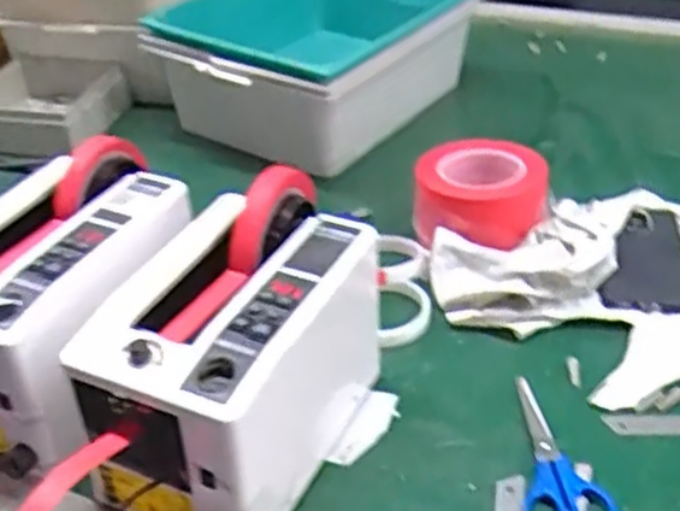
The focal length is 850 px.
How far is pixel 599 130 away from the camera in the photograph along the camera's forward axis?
110.5 centimetres

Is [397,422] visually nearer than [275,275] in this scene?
No

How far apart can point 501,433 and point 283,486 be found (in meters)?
0.175

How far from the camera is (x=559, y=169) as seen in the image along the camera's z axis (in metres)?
0.981

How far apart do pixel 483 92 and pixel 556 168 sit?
17.6 centimetres

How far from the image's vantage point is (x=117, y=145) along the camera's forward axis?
69.0cm

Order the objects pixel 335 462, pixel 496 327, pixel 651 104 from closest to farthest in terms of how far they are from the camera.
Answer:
pixel 335 462 → pixel 496 327 → pixel 651 104

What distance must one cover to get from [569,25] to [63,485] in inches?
41.44

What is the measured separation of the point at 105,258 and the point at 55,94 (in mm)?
628

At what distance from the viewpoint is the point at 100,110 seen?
3.573 ft

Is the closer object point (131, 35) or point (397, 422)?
point (397, 422)

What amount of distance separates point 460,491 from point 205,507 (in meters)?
0.182

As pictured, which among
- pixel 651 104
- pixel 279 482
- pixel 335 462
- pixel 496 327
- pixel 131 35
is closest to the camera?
pixel 279 482

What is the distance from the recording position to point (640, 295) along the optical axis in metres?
0.760

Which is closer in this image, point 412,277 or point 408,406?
point 408,406

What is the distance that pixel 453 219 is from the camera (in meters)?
0.798

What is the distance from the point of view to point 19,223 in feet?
2.160

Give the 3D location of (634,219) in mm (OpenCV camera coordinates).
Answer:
(285, -34, 838)

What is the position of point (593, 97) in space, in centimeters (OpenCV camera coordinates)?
(34.4, -21.5, 117.2)

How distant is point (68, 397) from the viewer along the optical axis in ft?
1.825

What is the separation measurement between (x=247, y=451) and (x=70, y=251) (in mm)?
208

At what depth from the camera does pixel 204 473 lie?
0.527m

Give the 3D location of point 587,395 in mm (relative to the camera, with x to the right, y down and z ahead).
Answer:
(193, 109, 673)
